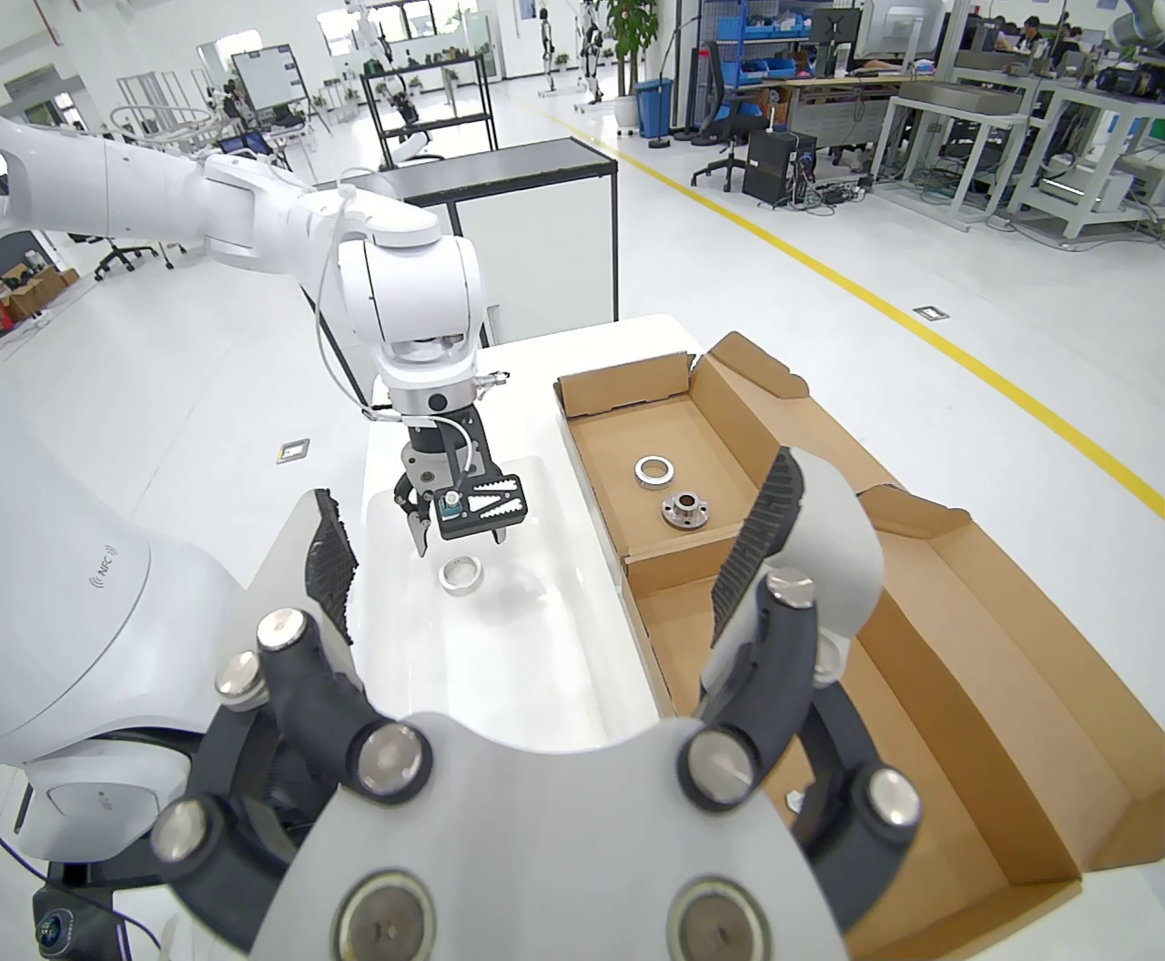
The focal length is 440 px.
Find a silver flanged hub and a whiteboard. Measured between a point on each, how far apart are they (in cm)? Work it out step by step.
Silver flanged hub: at (685, 511), depth ≈ 51.7 cm
Whiteboard: at (268, 71), depth ≈ 405.6 cm
Offset across the image ≈ 490.3 cm
Depth offset = 405.6 - 51.7 = 353.9 cm
Distance = sqrt(offset across the image^2 + depth offset^2) = sqrt(490.3^2 + 353.9^2) = 604.7 cm
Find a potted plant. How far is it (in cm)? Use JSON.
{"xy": [633, 21], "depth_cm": 435.3}
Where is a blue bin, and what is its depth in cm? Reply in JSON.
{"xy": [653, 121], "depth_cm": 453.8}
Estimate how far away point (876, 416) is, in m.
1.582
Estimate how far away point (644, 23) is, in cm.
432.7
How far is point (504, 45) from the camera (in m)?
4.995
